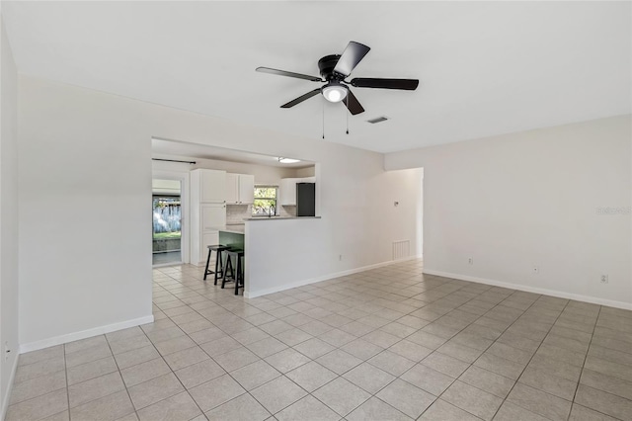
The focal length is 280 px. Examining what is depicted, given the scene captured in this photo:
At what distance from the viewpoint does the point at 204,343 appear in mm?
2840

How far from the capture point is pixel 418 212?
7.72m

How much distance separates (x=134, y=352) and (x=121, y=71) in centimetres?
267

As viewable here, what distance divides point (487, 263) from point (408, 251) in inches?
94.6

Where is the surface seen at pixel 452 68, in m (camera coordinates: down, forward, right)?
(-1.30, 2.56, 1.25)

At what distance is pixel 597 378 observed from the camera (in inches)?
88.5

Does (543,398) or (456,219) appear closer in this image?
(543,398)

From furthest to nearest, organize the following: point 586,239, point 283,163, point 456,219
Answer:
point 283,163 > point 456,219 > point 586,239

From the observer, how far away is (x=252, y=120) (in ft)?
13.3

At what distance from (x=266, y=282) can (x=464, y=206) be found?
13.0 ft

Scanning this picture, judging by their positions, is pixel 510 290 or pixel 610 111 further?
pixel 510 290

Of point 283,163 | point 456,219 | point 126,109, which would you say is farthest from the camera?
point 283,163

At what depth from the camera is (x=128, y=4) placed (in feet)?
5.84

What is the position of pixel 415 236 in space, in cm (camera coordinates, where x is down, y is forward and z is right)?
(71, 762, 270)

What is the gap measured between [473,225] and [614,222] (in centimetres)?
182

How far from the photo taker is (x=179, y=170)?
6.69 m

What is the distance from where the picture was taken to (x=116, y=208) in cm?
316

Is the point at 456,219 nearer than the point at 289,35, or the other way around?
the point at 289,35

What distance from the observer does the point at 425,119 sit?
402cm

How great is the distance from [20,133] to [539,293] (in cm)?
698

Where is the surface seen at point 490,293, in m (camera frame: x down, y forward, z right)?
(1.34, 4.54, 2.83)

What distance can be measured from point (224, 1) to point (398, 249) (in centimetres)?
635

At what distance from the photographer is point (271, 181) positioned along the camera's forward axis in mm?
8133
